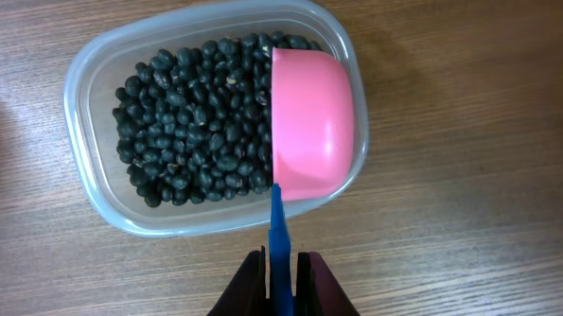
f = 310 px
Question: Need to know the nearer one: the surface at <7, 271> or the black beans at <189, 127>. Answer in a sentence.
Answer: Between the surface at <7, 271> and the black beans at <189, 127>, the one closer to the camera is the black beans at <189, 127>.

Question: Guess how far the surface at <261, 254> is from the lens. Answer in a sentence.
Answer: In this image, the depth of the surface at <261, 254> is roughly 0.091 m.

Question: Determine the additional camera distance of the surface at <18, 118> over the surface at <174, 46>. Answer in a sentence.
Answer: How much farther the surface at <18, 118> is than the surface at <174, 46> from the camera: 0.061 m.

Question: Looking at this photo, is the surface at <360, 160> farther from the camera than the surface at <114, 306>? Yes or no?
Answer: no

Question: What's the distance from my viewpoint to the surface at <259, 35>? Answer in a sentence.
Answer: The surface at <259, 35> lies at roughly 0.179 m from the camera.

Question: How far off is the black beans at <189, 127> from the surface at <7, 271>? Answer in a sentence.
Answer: As the crow flies, the surface at <7, 271> to the black beans at <189, 127> is 0.207 m.

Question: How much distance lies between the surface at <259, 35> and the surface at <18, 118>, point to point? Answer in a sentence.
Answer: The distance of the surface at <259, 35> from the surface at <18, 118> is about 0.205 m.

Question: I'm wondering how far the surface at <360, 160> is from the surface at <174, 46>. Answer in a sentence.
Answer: The vector from the surface at <174, 46> to the surface at <360, 160> has a length of 0.126 m.

